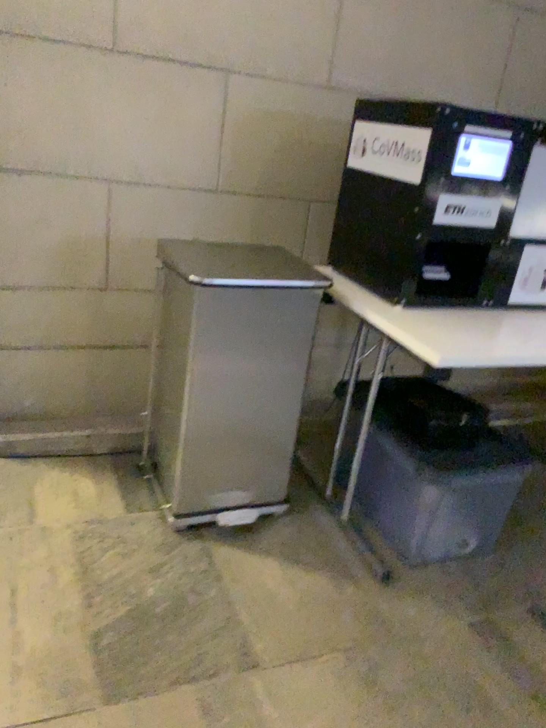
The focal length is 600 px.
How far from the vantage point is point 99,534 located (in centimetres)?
169

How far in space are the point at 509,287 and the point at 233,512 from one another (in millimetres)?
1038

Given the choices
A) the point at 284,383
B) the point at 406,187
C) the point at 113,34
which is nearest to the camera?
the point at 406,187

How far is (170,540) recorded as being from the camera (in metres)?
1.71

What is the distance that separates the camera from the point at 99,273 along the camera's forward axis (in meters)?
2.14

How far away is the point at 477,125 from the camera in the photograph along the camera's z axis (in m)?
1.51

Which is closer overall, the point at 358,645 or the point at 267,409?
the point at 358,645

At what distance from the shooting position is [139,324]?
2275 millimetres

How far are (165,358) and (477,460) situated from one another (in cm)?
102

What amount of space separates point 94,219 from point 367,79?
3.65 ft

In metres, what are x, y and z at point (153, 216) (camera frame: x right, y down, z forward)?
(-0.42, -0.49, 2.13)

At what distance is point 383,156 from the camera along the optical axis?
5.38 feet

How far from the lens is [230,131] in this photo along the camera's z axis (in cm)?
211

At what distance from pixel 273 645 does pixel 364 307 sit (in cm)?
87

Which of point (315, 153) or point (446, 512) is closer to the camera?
point (446, 512)

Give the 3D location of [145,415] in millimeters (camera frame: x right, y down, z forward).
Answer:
(-463, 216, 2195)

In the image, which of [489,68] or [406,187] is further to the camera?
[489,68]

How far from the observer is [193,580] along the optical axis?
158 centimetres

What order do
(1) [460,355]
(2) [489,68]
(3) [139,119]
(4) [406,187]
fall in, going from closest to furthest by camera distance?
(1) [460,355], (4) [406,187], (3) [139,119], (2) [489,68]

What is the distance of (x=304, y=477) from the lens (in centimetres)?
216

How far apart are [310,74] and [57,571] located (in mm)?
1794

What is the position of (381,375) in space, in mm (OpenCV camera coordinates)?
(384, 68, 2119)

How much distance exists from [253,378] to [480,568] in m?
0.91
